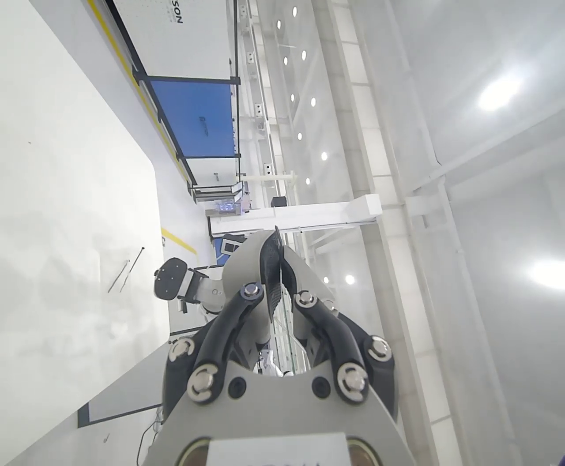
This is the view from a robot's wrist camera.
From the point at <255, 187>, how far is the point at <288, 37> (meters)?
3.19 m
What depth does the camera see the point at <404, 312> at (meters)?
2.65 m
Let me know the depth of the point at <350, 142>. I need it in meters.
3.39 m
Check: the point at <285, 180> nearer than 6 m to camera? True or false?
true
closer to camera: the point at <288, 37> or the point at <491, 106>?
the point at <491, 106>
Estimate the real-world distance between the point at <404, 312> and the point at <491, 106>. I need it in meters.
2.43 m
